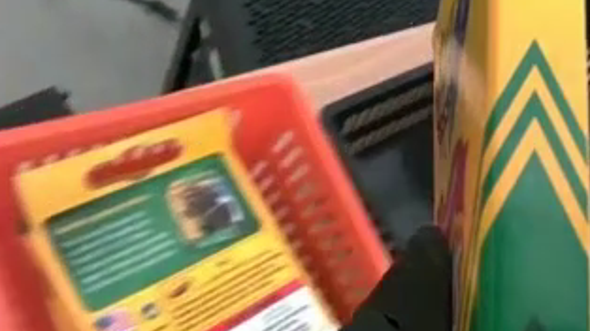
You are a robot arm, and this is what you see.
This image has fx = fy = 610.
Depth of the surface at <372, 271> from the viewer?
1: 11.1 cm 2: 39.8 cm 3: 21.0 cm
3
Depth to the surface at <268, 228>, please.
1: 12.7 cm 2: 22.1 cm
2
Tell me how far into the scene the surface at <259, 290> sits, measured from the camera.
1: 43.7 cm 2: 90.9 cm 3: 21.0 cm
3
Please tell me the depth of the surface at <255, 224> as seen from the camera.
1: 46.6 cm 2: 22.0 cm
2
